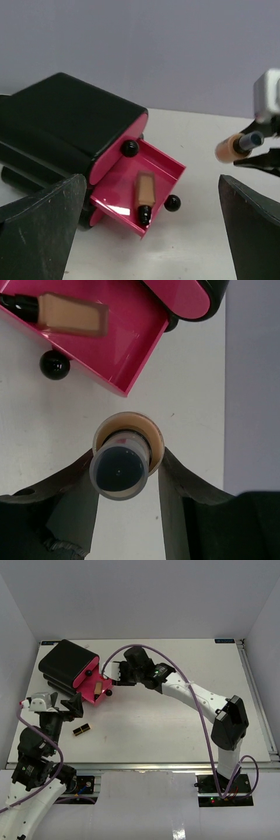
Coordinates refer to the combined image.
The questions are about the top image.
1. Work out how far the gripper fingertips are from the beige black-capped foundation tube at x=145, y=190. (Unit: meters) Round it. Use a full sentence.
Right now, the beige black-capped foundation tube at x=145, y=190 is 0.27 meters from the gripper tips.
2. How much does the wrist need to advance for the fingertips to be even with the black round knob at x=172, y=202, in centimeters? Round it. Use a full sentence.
The forward offset of the black round knob at x=172, y=202 from the gripper's fingertips along the gripper's pointing direction is 12 centimeters.
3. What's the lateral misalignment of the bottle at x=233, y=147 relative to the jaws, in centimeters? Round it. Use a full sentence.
Seen from the wrist camera, the bottle at x=233, y=147 is offset from the fingertips by 10 centimeters right.
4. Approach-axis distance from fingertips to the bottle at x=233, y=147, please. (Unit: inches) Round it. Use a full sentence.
Measured along the approach axis, the fingertips are short of the bottle at x=233, y=147 by 5 inches.
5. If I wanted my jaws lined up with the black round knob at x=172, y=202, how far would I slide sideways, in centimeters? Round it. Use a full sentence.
I need to move sideways to line up with the black round knob at x=172, y=202, and the move is 3 centimeters right.
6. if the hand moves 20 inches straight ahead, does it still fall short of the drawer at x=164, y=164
Nope.
